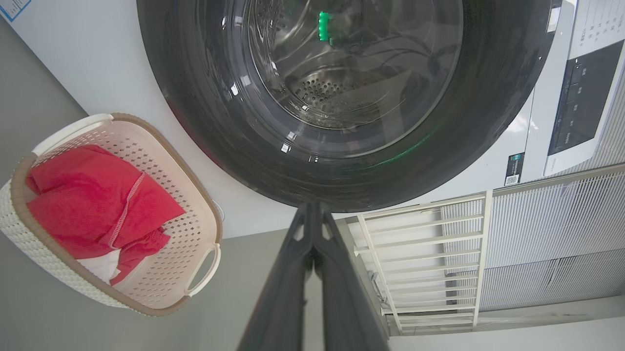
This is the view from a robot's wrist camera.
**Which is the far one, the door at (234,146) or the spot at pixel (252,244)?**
the spot at pixel (252,244)

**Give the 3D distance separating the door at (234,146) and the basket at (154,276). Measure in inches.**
11.3 in

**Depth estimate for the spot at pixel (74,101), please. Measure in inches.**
16.3 in

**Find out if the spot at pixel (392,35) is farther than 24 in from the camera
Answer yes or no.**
no

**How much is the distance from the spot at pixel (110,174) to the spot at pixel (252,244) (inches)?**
21.6 in

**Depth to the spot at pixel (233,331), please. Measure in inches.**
24.9 in

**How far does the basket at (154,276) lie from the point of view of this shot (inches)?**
16.8 in

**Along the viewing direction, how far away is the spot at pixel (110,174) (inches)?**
13.7 in

